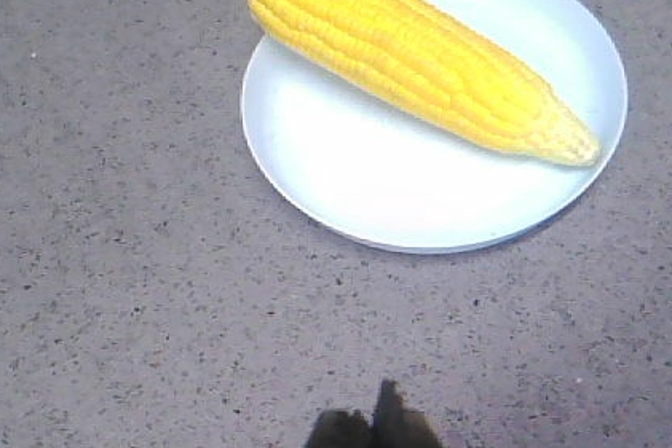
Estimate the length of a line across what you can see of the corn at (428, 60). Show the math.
Physical size: about 4.6 cm
Endpoints: (400, 108), (453, 18)
Apparent size = sqrt((453 - 400)^2 + (108 - 18)^2) = 104 px
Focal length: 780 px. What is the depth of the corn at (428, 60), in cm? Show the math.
Depth = focal length * physical size / apparent size = 780 * 4.6 / 104 = 34.5 cm
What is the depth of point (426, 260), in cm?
35.0
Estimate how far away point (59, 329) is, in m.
0.344
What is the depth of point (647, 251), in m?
0.346
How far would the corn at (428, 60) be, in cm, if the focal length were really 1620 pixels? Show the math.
Depth = focal length * physical size / apparent size = 1620 * 4.6 / 104 = 71.7 cm
